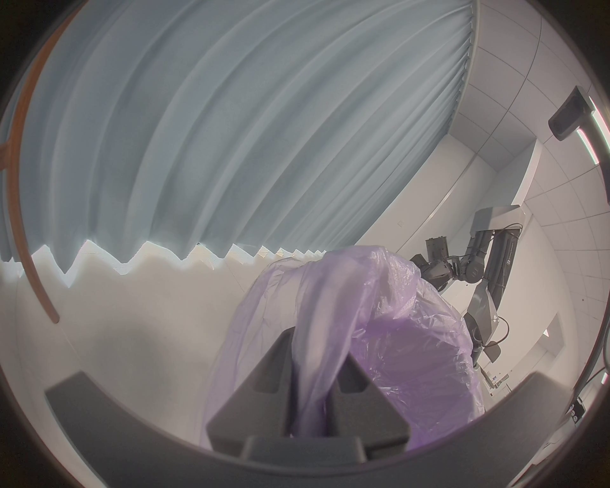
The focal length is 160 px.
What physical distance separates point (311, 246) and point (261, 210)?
76.6 cm

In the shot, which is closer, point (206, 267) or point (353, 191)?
point (206, 267)

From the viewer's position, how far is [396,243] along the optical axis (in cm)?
224.6

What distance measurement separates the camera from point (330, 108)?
448mm

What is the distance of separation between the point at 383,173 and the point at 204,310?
1519mm

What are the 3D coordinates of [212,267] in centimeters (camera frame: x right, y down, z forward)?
(-37.6, 9.4, 61.5)

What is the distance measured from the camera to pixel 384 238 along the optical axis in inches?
90.99

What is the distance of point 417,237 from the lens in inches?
82.95

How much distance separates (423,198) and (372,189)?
130.3 cm

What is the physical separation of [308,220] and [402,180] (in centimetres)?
157.5

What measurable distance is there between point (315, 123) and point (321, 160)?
19.7cm

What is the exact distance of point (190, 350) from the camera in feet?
1.091

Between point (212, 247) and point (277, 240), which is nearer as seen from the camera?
point (212, 247)

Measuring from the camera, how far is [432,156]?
1.867 meters

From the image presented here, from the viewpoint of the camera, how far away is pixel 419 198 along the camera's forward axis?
2044 millimetres

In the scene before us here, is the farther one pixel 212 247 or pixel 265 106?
pixel 212 247

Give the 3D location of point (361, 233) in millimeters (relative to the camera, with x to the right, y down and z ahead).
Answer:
(806, -157, 2288)

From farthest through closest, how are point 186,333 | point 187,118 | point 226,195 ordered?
point 226,195 → point 186,333 → point 187,118

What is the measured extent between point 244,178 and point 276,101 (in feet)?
0.871

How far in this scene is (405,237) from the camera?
218.1cm

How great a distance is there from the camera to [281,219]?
29.60 inches

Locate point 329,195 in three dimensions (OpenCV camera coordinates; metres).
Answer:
(0.149, -0.294, 0.967)

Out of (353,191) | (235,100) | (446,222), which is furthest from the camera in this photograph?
(446,222)
